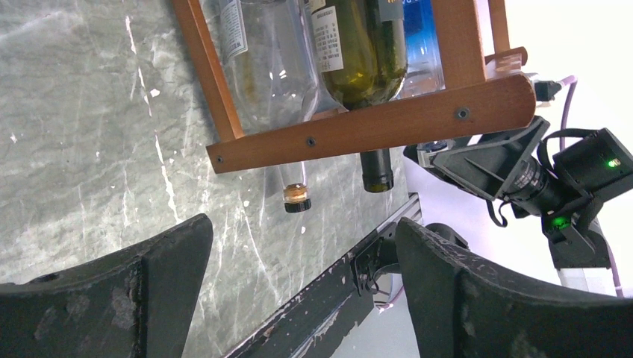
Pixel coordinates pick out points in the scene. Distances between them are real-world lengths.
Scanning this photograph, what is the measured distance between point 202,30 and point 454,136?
22.7 centimetres

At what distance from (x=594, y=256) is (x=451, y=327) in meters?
0.432

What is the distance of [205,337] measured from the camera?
29.9 cm

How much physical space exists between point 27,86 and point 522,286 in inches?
11.13

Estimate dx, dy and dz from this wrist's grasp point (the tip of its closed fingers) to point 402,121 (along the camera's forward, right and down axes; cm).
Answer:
(6.2, 6.3, -5.6)

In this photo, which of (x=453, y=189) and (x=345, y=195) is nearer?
(x=345, y=195)

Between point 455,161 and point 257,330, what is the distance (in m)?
0.280

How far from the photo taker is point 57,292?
0.059 m

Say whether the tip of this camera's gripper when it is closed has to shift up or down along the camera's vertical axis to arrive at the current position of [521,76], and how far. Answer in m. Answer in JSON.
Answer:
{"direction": "up", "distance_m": 0.073}

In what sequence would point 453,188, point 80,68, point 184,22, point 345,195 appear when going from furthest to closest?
1. point 453,188
2. point 345,195
3. point 184,22
4. point 80,68

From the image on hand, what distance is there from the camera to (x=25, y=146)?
0.204 m

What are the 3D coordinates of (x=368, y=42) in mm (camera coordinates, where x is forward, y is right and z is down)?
(245, 40, -106)

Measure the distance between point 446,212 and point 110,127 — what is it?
76.3 centimetres

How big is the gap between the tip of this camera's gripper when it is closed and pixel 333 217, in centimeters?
35.4

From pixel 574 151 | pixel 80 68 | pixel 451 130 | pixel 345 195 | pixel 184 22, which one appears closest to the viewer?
pixel 451 130

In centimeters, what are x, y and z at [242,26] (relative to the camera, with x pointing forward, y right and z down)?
(32.0, -7.2, -15.4)

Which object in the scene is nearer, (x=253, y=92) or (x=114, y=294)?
(x=114, y=294)

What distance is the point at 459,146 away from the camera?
336 millimetres

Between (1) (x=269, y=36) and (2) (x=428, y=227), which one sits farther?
(2) (x=428, y=227)

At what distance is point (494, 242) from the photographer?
0.772 meters

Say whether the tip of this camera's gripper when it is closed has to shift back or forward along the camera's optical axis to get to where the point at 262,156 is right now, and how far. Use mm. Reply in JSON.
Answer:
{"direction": "forward", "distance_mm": 137}

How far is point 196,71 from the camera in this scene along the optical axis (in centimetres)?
29.5

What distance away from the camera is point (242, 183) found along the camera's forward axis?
352 mm

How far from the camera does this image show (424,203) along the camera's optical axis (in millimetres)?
839

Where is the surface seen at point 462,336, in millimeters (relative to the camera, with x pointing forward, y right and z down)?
(80, 37, 39)

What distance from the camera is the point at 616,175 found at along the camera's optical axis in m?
0.350

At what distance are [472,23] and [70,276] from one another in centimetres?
20.1
